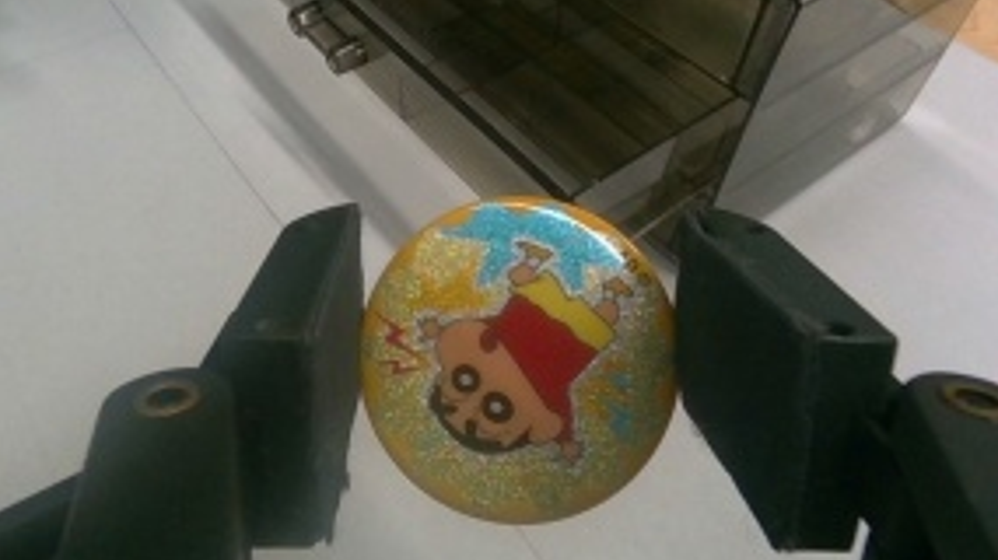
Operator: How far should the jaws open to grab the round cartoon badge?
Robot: 36 mm
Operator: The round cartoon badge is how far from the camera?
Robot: 84 mm
